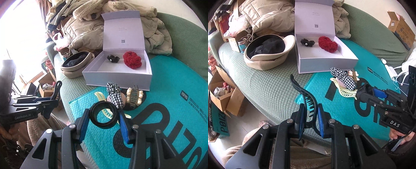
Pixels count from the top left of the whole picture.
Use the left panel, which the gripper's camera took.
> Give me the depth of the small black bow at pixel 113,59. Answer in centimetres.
37.0 cm
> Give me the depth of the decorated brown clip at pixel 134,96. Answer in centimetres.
18.6 cm
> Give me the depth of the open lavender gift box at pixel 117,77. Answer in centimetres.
22.9 cm
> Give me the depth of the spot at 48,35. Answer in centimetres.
96.6 cm
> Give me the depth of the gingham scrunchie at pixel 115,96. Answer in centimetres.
18.2 cm
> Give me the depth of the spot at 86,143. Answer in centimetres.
15.6 cm
